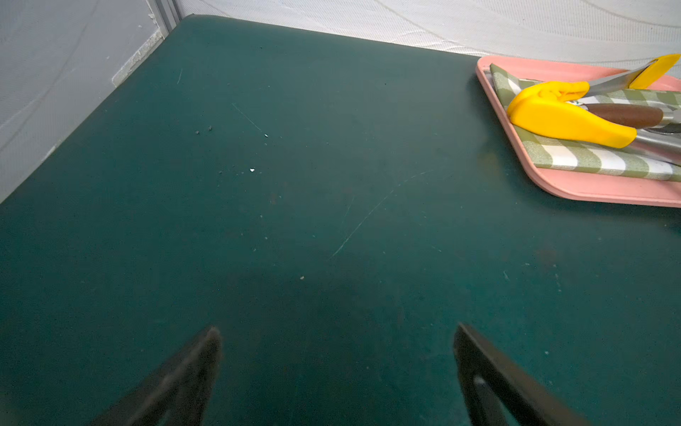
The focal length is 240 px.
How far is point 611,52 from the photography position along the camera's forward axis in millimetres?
346

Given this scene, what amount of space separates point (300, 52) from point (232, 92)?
0.377 ft

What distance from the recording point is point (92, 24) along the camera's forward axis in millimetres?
284

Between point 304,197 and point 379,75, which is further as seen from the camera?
point 379,75

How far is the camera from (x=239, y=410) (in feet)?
0.384

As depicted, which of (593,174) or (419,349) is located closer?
(419,349)

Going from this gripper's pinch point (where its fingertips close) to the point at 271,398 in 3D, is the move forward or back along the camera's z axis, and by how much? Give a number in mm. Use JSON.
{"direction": "forward", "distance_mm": 25}

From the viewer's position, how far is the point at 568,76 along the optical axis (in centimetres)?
31.8

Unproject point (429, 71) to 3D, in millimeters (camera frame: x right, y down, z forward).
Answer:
(118, -164, 309)

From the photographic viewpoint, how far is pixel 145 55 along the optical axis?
1.151ft

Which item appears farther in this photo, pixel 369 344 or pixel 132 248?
pixel 132 248

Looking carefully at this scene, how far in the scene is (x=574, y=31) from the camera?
1.089 ft

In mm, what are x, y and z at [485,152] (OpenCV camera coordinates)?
(141, -49, 228)

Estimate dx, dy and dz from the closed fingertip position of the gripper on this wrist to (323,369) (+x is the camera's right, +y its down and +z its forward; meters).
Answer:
(-0.008, 0.031, 0.033)

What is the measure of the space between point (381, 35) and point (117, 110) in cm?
33.7

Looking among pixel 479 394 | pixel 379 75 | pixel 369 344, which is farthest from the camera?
pixel 379 75

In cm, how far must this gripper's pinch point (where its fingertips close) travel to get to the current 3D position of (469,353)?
4.8

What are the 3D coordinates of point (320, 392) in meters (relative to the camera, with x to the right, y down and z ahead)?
(-0.009, 0.090, 0.123)

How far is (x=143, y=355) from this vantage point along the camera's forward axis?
0.126m

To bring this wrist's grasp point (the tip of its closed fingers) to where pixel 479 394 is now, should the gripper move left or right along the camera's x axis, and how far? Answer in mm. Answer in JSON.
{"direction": "right", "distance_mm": 49}

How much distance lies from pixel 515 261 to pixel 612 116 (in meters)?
0.179

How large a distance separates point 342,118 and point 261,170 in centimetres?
9.8

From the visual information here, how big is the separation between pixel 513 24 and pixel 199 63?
41.9cm

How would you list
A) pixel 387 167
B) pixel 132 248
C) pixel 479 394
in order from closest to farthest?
pixel 479 394, pixel 132 248, pixel 387 167

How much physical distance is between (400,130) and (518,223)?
0.416ft

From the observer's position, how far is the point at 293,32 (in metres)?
0.346

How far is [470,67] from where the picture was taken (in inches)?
12.77
